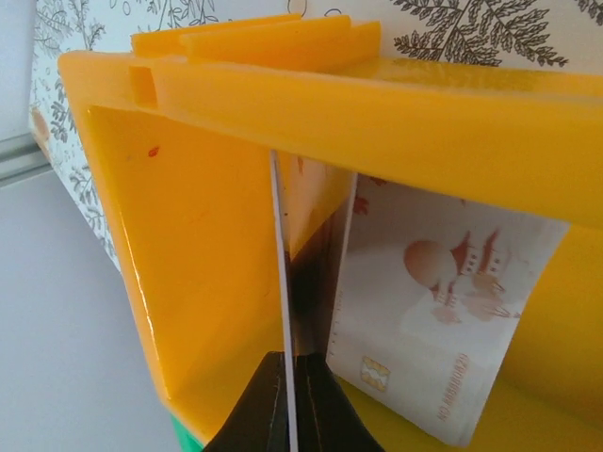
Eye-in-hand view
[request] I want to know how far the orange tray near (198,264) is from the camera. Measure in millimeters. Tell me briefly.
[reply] Looking through the camera, the orange tray near (198,264) is about 125 millimeters away.
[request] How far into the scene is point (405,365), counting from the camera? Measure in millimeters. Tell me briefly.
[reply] The camera is separated from point (405,365) by 111 millimeters.
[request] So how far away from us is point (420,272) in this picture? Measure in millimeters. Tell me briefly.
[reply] Measured from the camera, point (420,272) is 94 millimeters away.
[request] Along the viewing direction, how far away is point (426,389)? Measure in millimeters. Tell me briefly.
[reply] In camera coordinates, point (426,389) has a depth of 111 millimeters.
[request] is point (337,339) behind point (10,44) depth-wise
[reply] no
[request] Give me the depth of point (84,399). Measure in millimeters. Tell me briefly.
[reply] Point (84,399) appears at a camera distance of 352 millimeters.
